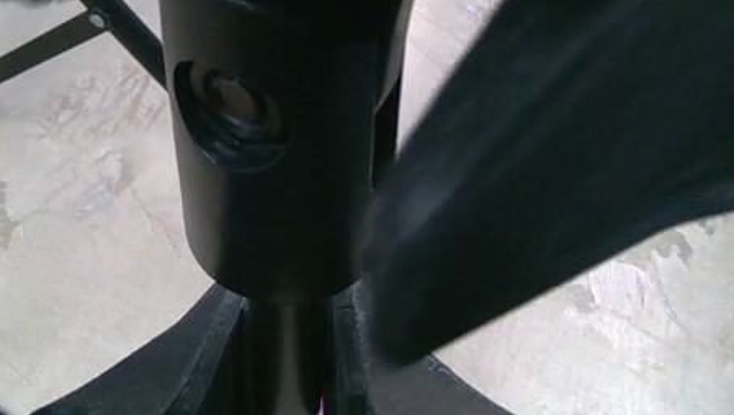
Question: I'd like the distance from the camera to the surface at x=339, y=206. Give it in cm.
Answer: 8.4 cm

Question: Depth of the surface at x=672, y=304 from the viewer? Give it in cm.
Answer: 36.8 cm

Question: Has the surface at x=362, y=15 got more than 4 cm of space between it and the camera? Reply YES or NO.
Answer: YES

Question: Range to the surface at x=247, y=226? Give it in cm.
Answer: 8.6 cm

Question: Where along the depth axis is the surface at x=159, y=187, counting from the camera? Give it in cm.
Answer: 37.2 cm

